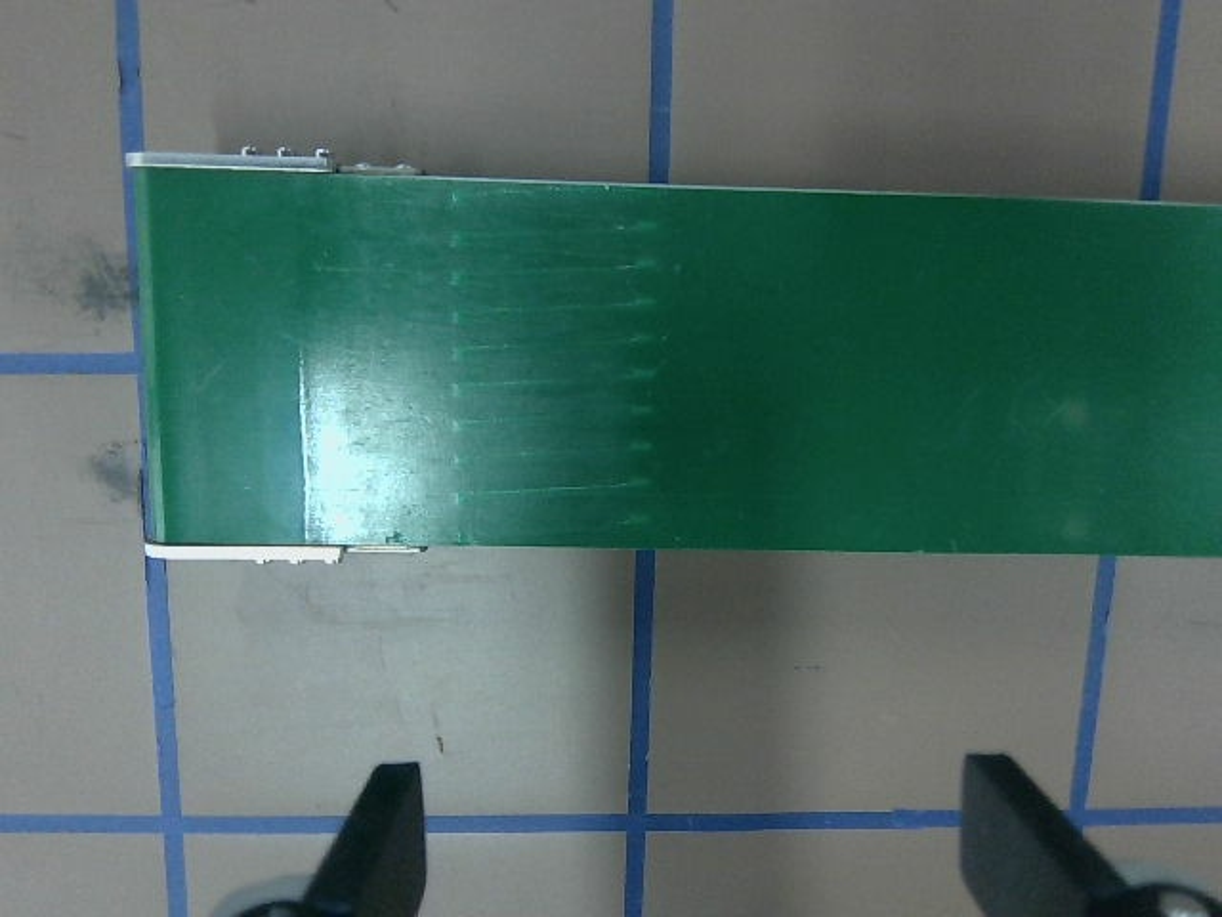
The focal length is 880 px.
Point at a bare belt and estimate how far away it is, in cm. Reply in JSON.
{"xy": [669, 365], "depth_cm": 36.8}
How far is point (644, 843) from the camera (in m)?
0.471
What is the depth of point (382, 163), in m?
0.412
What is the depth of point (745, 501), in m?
0.376
